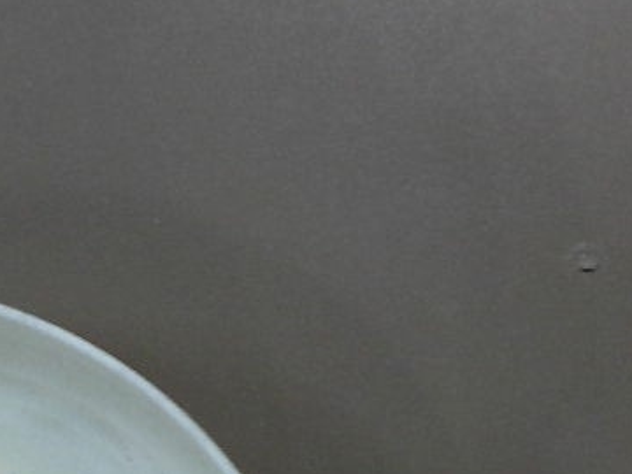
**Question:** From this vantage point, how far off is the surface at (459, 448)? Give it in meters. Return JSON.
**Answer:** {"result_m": 0.185}

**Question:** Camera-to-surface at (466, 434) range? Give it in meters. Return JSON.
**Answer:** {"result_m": 0.185}

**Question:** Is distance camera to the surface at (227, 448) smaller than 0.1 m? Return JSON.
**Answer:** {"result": false}

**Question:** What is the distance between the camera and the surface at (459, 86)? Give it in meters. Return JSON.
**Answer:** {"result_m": 0.189}

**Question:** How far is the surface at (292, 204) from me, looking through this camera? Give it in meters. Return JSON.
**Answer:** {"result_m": 0.191}

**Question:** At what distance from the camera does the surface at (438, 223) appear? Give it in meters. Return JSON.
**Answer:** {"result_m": 0.188}

